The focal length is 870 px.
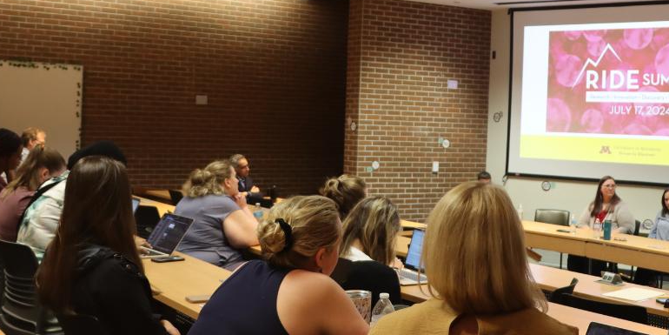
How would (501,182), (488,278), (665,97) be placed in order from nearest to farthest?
(488,278) → (665,97) → (501,182)

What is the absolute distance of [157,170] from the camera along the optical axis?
446 inches

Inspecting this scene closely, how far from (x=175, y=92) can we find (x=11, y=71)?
1.97 m

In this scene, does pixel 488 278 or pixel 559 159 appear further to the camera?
pixel 559 159

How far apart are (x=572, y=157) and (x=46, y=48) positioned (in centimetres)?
642

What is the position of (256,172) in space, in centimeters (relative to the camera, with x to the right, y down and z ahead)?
(-105, 7, 1196)

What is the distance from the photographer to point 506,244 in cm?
180

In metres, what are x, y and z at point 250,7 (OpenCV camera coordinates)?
(-1.10, -2.11, 11.66)

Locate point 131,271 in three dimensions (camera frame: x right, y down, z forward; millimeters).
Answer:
(-698, 360, 3042)

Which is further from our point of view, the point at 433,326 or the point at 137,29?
the point at 137,29

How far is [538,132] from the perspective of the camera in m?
10.8

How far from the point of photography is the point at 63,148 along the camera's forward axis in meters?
10.7

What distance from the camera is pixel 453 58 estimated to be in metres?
11.0

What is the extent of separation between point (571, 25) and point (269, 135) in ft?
14.1

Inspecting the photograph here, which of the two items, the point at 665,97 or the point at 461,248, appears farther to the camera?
the point at 665,97

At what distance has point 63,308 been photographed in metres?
3.13

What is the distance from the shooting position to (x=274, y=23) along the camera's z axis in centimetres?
1184

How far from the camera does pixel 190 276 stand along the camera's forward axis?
4540mm

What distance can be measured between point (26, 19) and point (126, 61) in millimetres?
1232

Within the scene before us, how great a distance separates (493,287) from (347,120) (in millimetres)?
8859

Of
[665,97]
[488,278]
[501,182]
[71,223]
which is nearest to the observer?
[488,278]

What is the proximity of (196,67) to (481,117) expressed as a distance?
12.3 ft

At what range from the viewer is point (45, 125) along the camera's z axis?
10.5 meters
